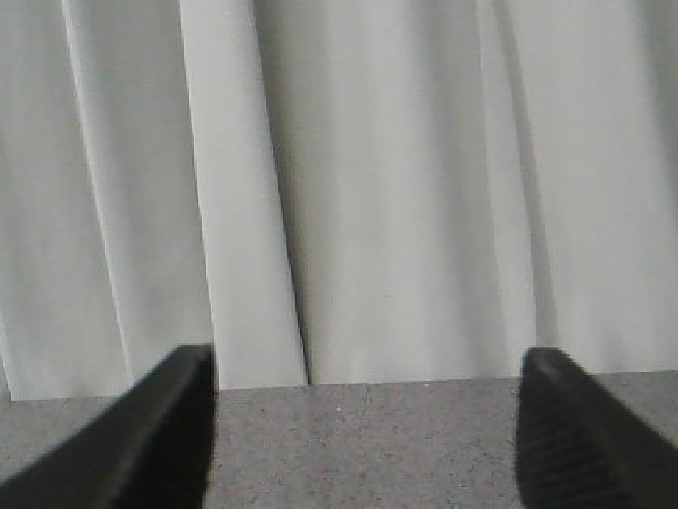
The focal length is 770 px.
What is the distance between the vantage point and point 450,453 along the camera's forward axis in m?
0.671

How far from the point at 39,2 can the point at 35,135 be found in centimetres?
12.9

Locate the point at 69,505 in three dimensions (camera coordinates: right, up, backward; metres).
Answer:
(-0.025, -0.024, -0.076)

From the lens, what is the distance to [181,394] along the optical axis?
0.330 feet

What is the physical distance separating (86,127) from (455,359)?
0.432 m

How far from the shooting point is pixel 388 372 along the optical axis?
81.5 centimetres

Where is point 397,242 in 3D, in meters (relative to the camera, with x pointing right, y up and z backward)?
(0.059, 0.011, -0.778)

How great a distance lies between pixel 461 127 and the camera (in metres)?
0.739

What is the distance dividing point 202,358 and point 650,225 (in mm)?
688

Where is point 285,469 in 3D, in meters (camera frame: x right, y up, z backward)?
(-0.045, -0.183, -0.680)

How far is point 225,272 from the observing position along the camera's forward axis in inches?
31.18

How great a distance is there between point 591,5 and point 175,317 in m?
0.510

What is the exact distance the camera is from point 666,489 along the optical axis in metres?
0.080

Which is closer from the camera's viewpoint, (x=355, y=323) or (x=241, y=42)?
(x=241, y=42)

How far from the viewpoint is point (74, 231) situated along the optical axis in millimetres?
822

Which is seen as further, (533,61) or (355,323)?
(355,323)

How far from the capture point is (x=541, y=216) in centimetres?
75.8

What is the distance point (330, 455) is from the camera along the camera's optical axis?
0.693 meters

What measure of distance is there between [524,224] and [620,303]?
4.85 inches

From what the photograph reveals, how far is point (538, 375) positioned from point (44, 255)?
78.9 cm

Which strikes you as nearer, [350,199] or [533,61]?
[533,61]

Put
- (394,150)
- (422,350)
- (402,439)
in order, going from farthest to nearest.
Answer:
1. (422,350)
2. (394,150)
3. (402,439)

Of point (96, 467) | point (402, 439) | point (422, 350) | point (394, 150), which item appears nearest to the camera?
point (96, 467)
